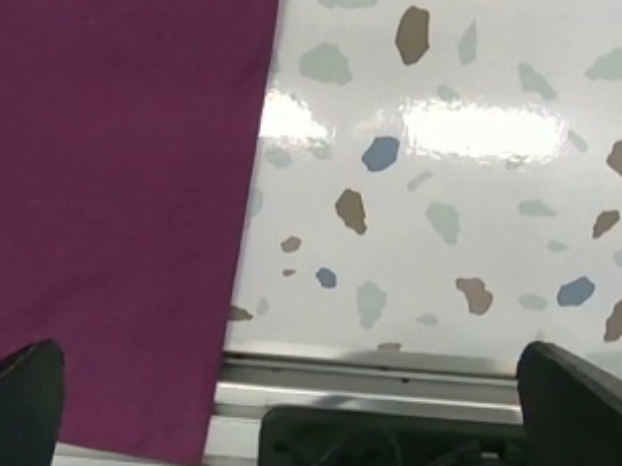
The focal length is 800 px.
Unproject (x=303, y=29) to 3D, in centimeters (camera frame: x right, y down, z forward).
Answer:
(-0.3, -7.4, 29.2)

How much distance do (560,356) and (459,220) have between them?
19.1cm

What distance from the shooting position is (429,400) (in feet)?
1.14

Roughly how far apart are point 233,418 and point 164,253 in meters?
0.09

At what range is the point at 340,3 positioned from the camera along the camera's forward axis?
0.29 m

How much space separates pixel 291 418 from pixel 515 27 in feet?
0.61

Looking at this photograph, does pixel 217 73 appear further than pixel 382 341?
No

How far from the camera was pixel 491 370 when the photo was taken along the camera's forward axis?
1.124 ft

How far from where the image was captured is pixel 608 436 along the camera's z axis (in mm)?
106

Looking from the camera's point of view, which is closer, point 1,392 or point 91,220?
point 1,392

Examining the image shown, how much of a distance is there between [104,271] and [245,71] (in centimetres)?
10.2

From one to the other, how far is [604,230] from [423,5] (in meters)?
0.12

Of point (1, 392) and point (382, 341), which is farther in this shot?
point (382, 341)

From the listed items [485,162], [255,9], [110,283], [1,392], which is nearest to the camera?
[1,392]

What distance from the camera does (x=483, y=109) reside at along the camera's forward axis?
0.30 metres

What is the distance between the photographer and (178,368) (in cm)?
34.4

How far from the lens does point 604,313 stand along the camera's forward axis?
1.086 feet

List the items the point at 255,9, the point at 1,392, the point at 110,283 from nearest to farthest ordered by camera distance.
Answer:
1. the point at 1,392
2. the point at 255,9
3. the point at 110,283

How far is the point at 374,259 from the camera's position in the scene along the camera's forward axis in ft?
1.07

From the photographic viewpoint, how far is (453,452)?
344 mm

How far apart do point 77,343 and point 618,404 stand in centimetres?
27.6

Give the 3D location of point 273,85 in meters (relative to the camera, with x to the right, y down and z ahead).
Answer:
(-0.014, -0.055, 0.300)

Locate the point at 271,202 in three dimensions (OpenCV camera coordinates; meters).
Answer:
(-0.016, -0.012, 0.317)
